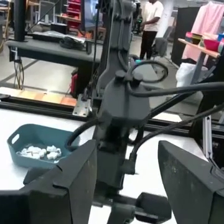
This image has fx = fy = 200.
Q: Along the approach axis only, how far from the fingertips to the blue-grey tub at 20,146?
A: about 331 mm
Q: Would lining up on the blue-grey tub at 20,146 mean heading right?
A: no
